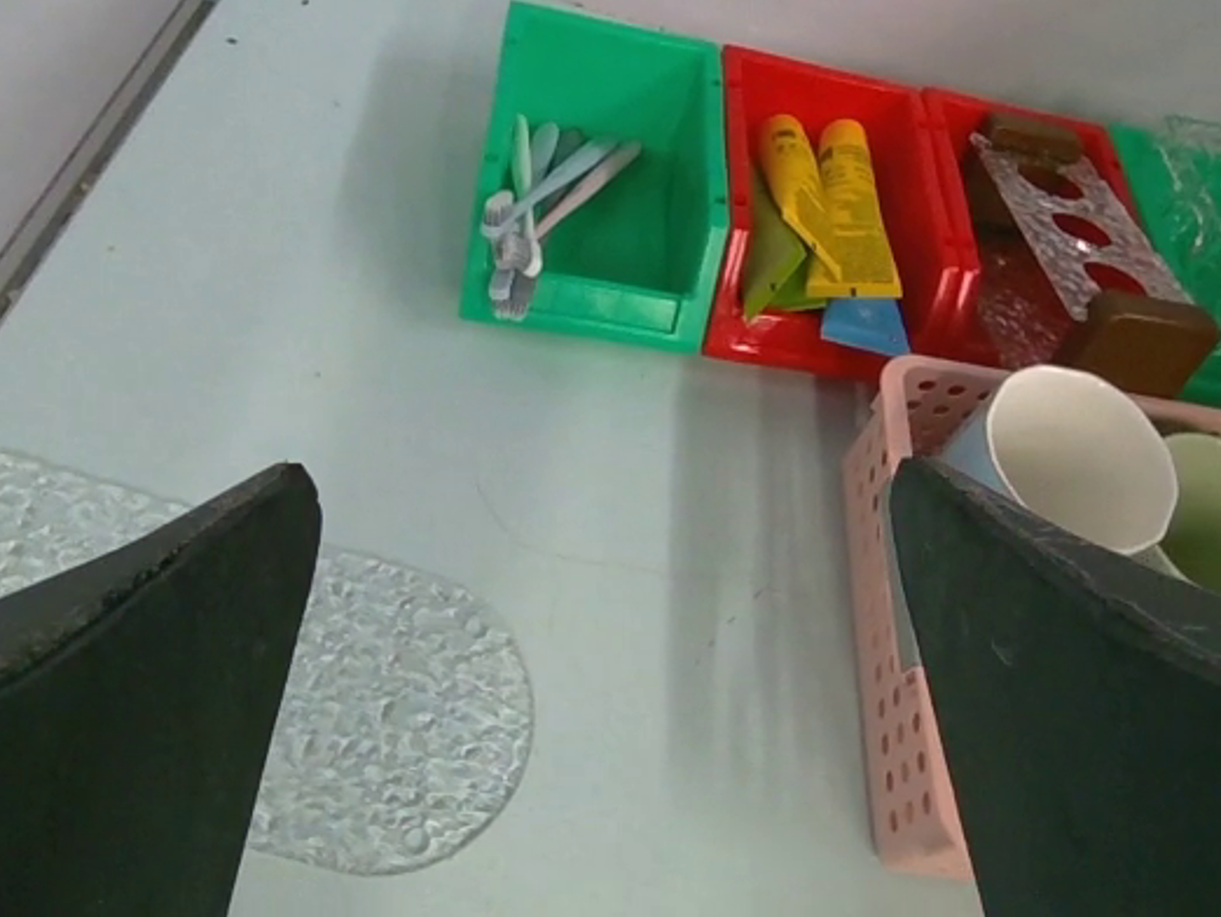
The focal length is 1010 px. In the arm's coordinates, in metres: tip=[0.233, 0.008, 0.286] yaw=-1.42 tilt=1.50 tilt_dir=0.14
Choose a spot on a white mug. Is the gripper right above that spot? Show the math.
White mug: pixel (1060, 447)
Where the gripper would land: (458, 851)
Offset right in the image ≈ 0.234 m
Offset up in the image ≈ 0.148 m
Image right, in the arm's axes = (cos(yaw), sin(yaw)) = (cos(-1.42), sin(-1.42)) = (0.150, -0.989)
Image up, in the arm's axes = (-sin(yaw), cos(yaw)) = (0.989, 0.150)
Move = offset right × image right + offset up × image up = 0.234 × (0.150, -0.989) + 0.148 × (0.989, 0.150) = (0.181, -0.209) m
Target = tip + move = (0.233, 0.008) + (0.181, -0.209) = (0.414, -0.201) m
Length of the move = √(0.181² + (-0.209)²) = 0.276 m
Lined up (within 0.02 m)? 0.276 ≥ 0.02, so no
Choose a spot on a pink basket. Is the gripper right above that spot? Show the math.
Pink basket: pixel (929, 389)
Where the gripper would land: (458, 851)
Offset right in the image ≈ 0.192 m
Offset up in the image ≈ 0.187 m
Image right, in the arm's axes = (cos(yaw), sin(yaw)) = (cos(-1.42), sin(-1.42)) = (0.150, -0.989)
Image up, in the arm's axes = (-sin(yaw), cos(yaw)) = (0.989, 0.150)
Move = offset right × image right + offset up × image up = 0.192 × (0.150, -0.989) + 0.187 × (0.989, 0.150) = (0.214, -0.162) m
Target = tip + move = (0.233, 0.008) + (0.214, -0.162) = (0.447, -0.154) m
Length of the move = √(0.214² + (-0.162)²) = 0.268 m
Lined up (within 0.02 m)? 0.268 ≥ 0.02, so no
